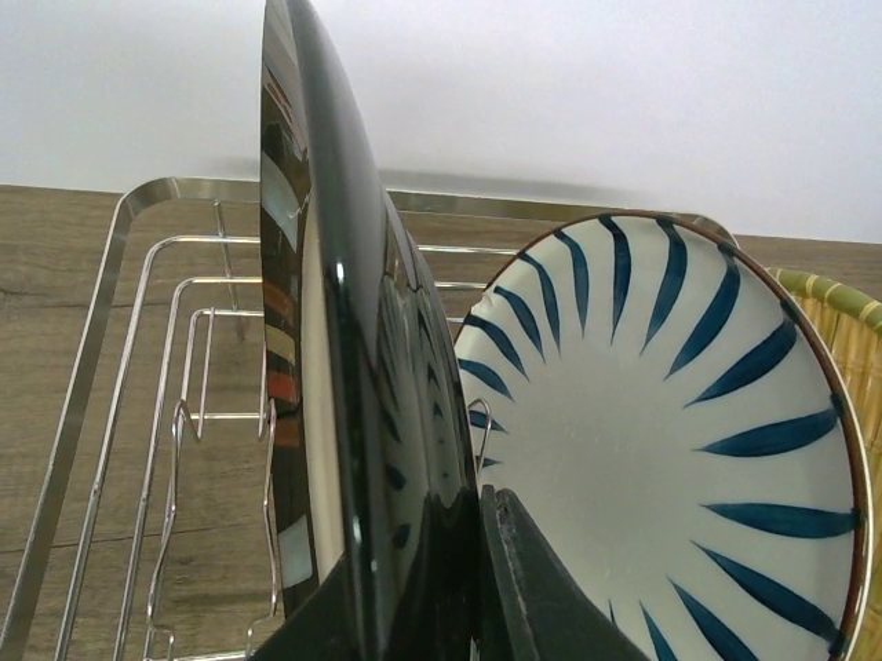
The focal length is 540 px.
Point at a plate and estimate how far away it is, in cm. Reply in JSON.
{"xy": [675, 437], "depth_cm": 19.0}
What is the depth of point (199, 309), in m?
0.33
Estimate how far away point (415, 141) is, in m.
0.35
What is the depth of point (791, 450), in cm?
15.3
